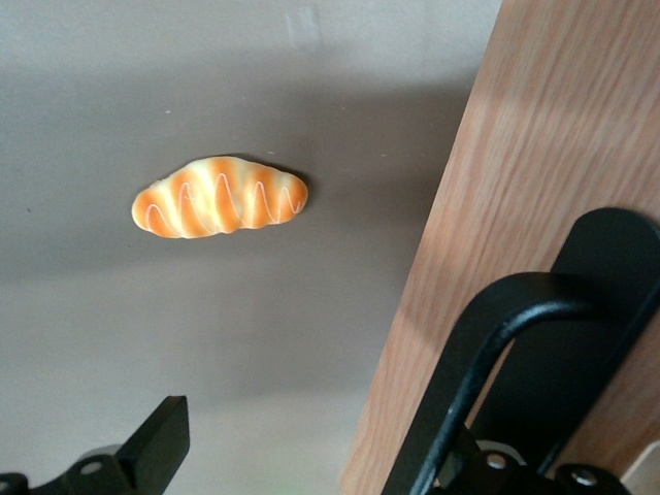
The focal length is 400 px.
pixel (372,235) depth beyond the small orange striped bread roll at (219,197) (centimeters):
8.5
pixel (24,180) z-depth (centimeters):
30.2
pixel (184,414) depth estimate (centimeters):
14.2
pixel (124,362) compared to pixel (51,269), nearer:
pixel (51,269)
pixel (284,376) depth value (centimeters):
44.7
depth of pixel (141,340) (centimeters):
38.8
